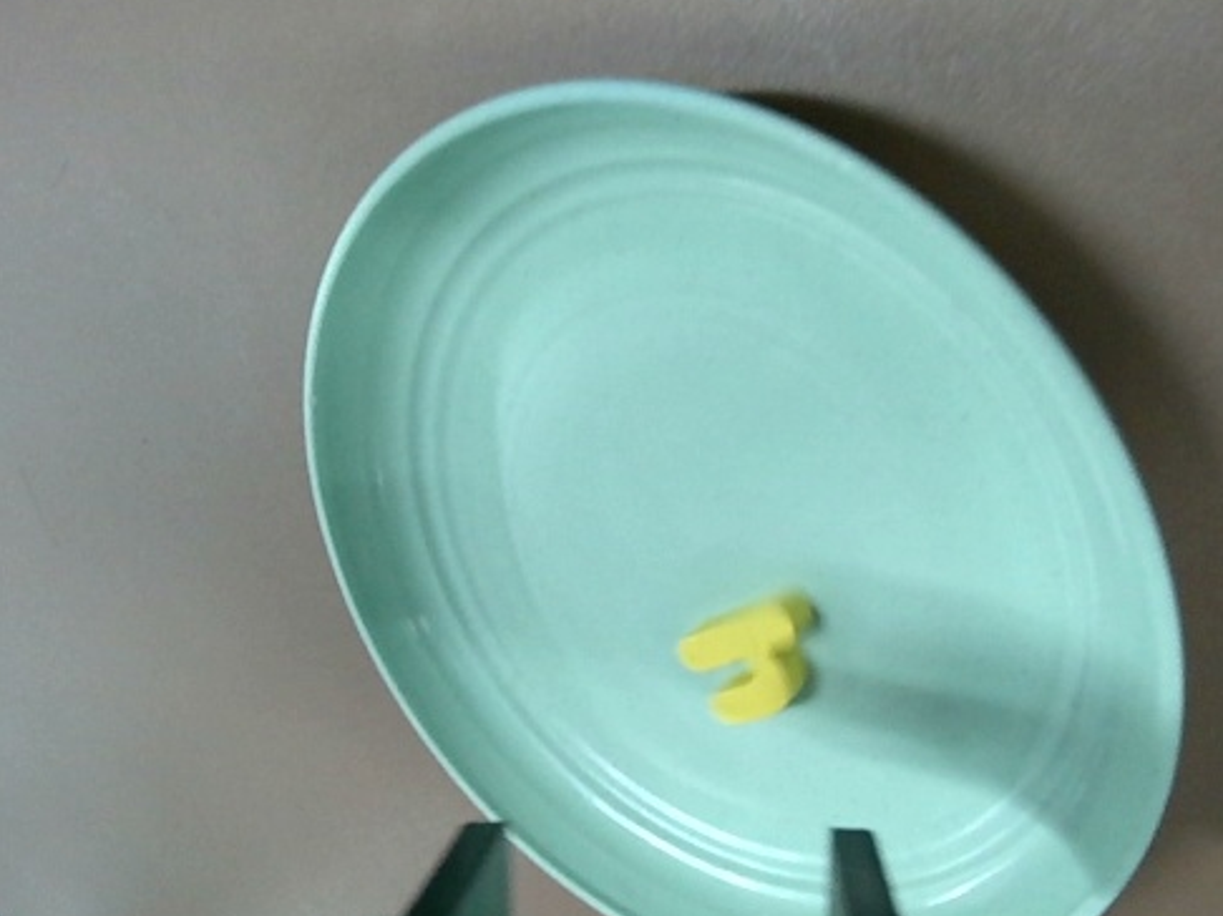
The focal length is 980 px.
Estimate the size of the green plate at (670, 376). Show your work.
Actual size: about 18.7 cm
Edge pixels: (380, 179), (1108, 906)
Size in pixels = sqrt((1108 - 380)^2 + (906 - 179)^2) = 1029 px
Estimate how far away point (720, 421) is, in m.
0.197
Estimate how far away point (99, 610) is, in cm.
40.3
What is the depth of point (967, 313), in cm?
15.5
